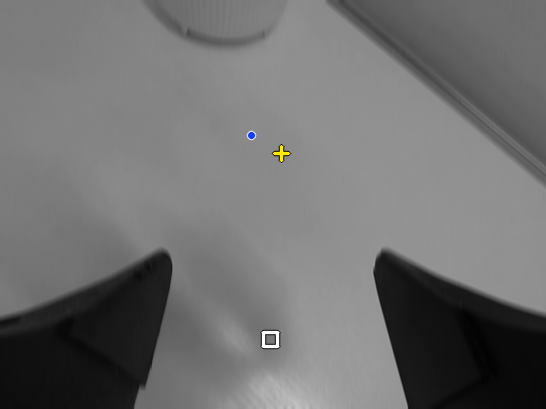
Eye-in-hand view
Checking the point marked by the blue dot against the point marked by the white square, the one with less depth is the point marked by the white square.
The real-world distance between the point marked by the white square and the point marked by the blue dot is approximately 7 inches.
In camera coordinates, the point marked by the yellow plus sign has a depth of 13 inches.
